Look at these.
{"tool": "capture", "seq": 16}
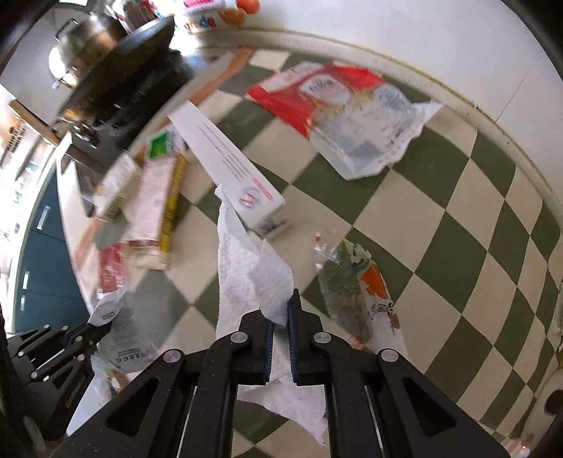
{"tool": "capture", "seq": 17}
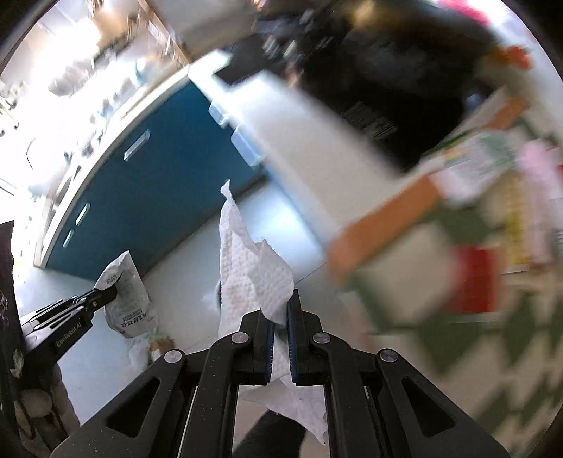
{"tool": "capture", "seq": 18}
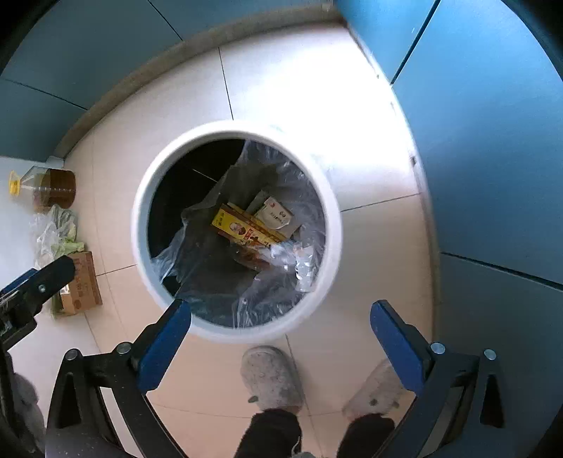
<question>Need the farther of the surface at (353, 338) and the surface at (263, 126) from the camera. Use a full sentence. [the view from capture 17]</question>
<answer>Between the surface at (353, 338) and the surface at (263, 126), the more distant from the lens is the surface at (353, 338).</answer>
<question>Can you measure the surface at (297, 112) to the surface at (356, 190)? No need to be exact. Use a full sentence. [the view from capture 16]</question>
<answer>The actual distance between the surface at (297, 112) and the surface at (356, 190) is close to 117 mm.</answer>
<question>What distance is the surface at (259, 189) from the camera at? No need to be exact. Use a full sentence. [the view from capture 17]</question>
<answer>Along the camera's viewing axis, the surface at (259, 189) is 1114 mm out.</answer>
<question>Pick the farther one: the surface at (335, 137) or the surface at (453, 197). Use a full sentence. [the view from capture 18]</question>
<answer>Of the surface at (335, 137) and the surface at (453, 197), the one with the larger depth is the surface at (335, 137).</answer>
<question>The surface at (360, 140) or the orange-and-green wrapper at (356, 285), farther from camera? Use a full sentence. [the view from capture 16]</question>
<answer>As for the surface at (360, 140) and the orange-and-green wrapper at (356, 285), the farther away is the surface at (360, 140).</answer>
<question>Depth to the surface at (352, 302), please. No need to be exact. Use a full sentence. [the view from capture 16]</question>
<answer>The surface at (352, 302) has a depth from the camera of 157 mm.</answer>
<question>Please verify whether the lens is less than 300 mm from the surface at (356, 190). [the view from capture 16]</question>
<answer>yes</answer>
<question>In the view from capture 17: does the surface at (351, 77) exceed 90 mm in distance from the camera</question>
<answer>yes</answer>
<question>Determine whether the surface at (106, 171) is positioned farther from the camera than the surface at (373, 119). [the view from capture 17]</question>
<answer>yes</answer>
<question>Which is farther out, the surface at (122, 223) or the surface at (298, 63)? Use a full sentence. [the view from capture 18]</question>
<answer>Comparing how far the surface at (122, 223) and the surface at (298, 63) are from the camera, the farther is the surface at (122, 223).</answer>
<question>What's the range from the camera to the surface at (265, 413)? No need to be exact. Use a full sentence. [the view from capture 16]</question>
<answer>The photo places the surface at (265, 413) at a depth of 152 mm.</answer>
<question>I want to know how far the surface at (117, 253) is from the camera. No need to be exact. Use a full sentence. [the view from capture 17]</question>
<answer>In camera coordinates, the surface at (117, 253) has a depth of 940 mm.</answer>
